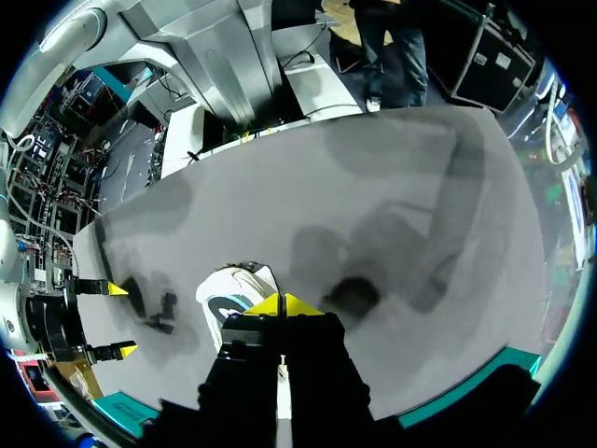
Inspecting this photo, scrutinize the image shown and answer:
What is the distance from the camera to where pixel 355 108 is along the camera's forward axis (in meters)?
0.60

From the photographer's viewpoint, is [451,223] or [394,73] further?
[394,73]

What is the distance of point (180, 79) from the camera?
17.75 inches

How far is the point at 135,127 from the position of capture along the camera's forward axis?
169.2cm

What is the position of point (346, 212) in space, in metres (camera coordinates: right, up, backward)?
(0.088, 0.017, -0.307)

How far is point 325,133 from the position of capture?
347 mm

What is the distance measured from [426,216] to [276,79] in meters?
0.67

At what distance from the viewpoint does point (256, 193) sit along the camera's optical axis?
1.114 ft

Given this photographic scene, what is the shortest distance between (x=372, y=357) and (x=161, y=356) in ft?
1.41

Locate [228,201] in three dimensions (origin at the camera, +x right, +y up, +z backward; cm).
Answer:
(-11.5, 4.0, -34.6)

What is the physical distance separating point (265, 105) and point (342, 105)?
28.7cm

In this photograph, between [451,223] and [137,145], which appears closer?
[451,223]

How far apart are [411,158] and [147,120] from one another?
2.03m

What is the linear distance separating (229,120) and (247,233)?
21.29 inches

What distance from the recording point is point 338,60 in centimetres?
137.2

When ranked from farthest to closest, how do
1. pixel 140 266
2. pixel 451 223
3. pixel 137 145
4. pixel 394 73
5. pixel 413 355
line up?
pixel 137 145, pixel 394 73, pixel 140 266, pixel 451 223, pixel 413 355

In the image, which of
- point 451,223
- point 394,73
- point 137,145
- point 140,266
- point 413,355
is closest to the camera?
point 413,355

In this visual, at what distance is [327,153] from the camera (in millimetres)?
336

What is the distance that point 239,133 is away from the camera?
0.69 metres

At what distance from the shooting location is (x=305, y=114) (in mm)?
630

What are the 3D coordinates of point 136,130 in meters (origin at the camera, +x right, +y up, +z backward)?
(-1.900, 1.142, -1.663)

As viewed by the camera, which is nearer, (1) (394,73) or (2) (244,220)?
(2) (244,220)

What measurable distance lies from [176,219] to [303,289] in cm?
28.4
